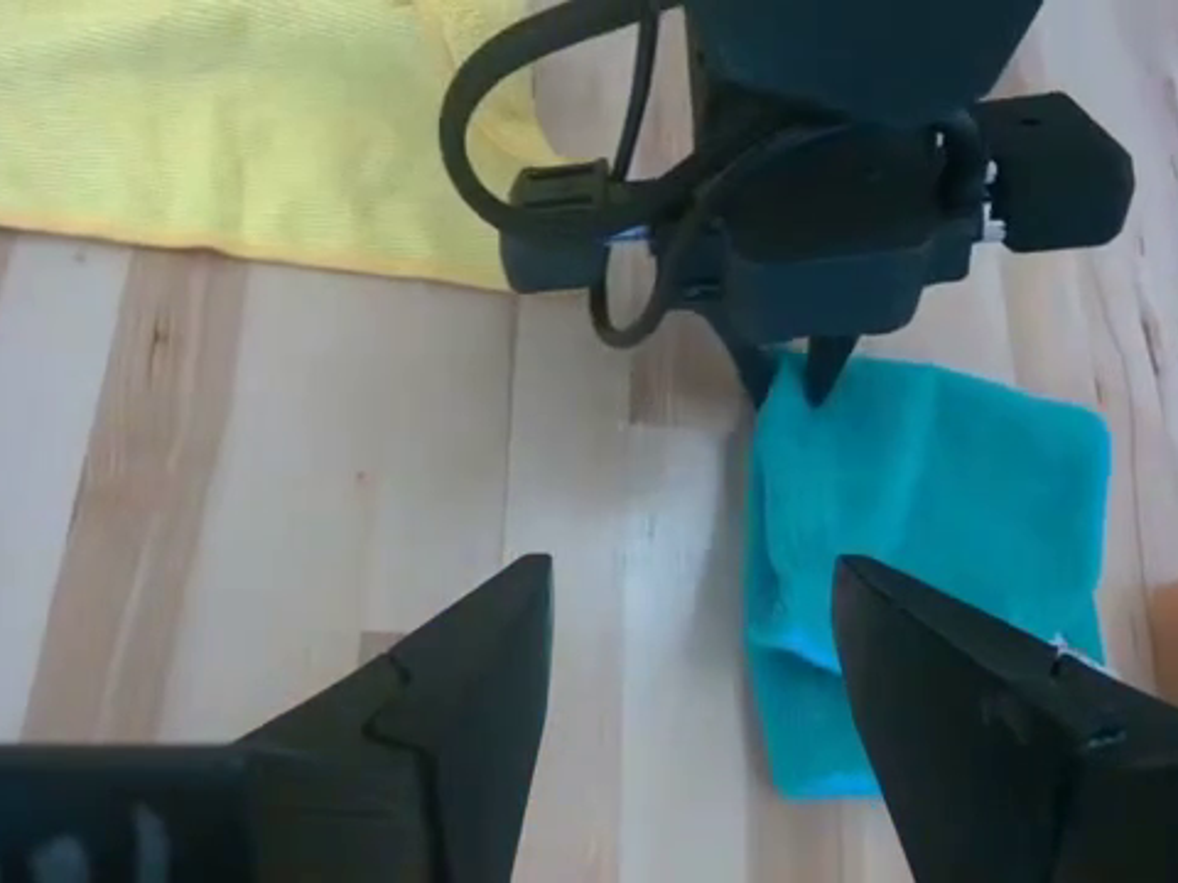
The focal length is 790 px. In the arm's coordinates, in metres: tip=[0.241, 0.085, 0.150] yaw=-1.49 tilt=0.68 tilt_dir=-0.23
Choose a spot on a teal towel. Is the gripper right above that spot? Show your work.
Teal towel: at (926, 553)
Going straight down, the gripper lands at: (532, 634)
Error right in the image ≈ 0.144 m
Error up in the image ≈ 0.030 m
Image right, in the arm's axes = (cos(yaw), sin(yaw)) = (cos(-1.49), sin(-1.49)) = (0.081, -0.997)
Image up, in the arm's axes = (-sin(yaw), cos(yaw)) = (0.997, 0.081)
Move = error right × image right + error up × image up = 0.144 × (0.081, -0.997) + 0.030 × (0.997, 0.081) = (0.042, -0.141) m
Goal = tip + move = (0.241, 0.085) + (0.042, -0.141) = (0.283, -0.056) m
Distance to move = √(0.042² + (-0.141)²) = 0.147 m
Lined up (within 0.02 m)? 0.147 ≥ 0.02, so no
